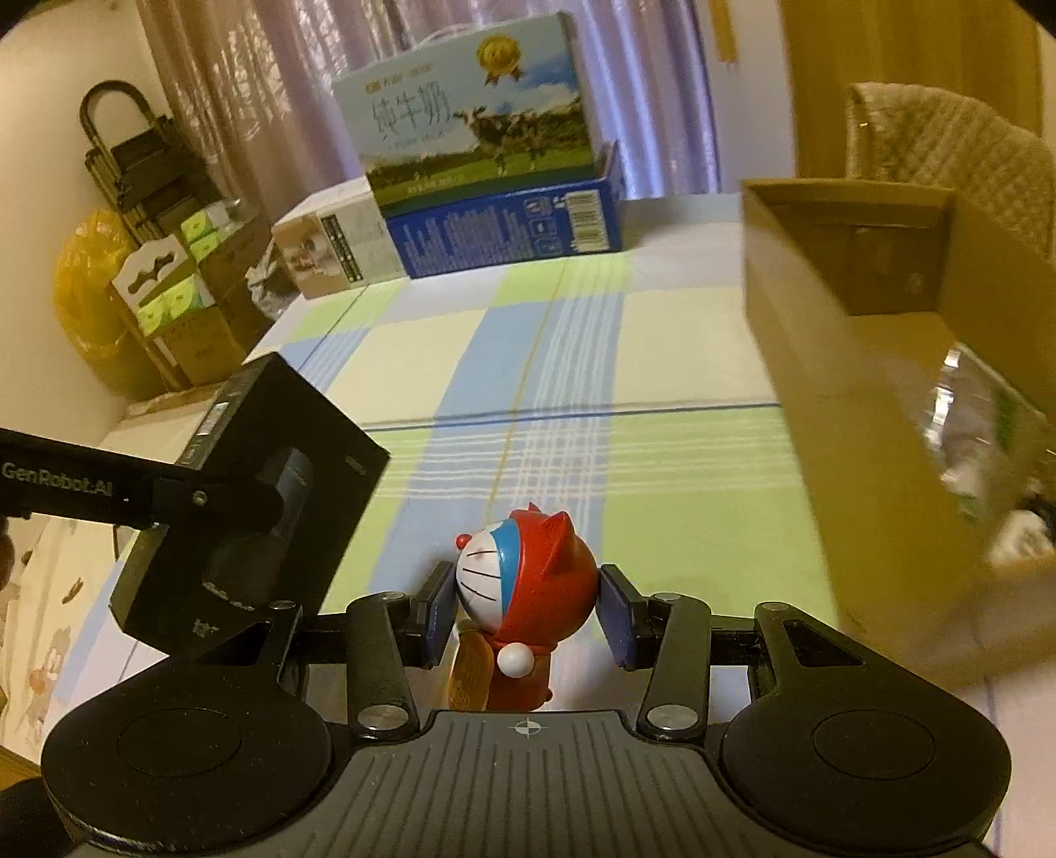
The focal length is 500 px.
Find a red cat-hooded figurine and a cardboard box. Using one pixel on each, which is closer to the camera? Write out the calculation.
Red cat-hooded figurine: at (526, 576), depth ≈ 12.5 cm
Cardboard box: at (866, 278), depth ≈ 33.6 cm
Compare the depths: 12.5 < 33.6
Answer: red cat-hooded figurine
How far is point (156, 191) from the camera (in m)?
1.274
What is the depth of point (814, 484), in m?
0.248
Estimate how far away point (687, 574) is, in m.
0.258
